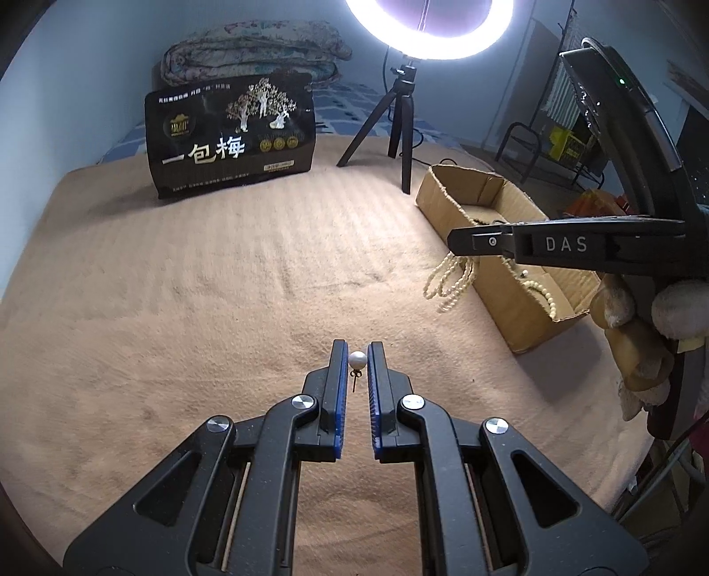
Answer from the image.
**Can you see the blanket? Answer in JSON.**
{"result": true}

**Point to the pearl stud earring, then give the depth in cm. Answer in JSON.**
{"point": [356, 360], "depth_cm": 12.2}

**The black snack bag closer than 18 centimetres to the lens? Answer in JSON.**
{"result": false}

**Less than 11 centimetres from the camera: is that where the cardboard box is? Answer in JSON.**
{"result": false}

